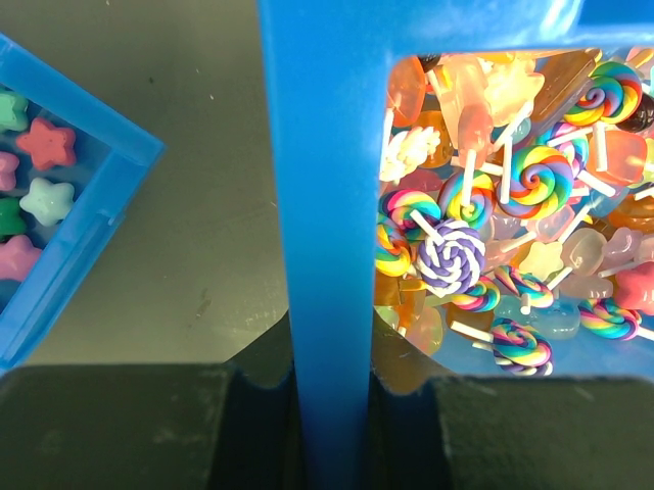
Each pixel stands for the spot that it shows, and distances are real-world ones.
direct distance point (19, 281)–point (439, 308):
0.199 metres
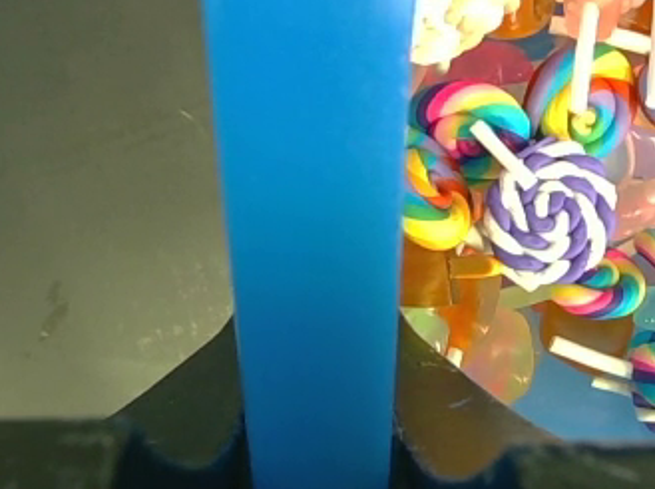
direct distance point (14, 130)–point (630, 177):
0.164 metres
